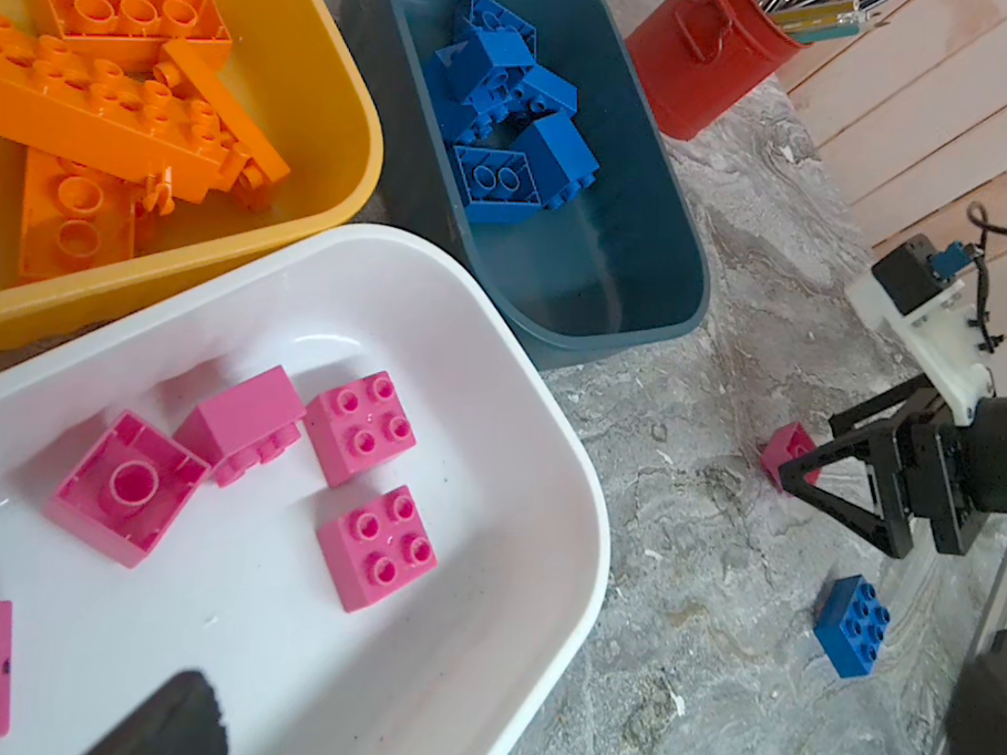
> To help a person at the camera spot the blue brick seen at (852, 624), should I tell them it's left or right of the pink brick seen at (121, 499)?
Right.
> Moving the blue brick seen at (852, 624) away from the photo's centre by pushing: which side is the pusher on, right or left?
Left.
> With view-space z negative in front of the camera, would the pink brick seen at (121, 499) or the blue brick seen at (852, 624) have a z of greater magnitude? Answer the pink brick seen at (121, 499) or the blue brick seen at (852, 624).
The blue brick.
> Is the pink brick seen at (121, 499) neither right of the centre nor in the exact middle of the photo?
Yes.
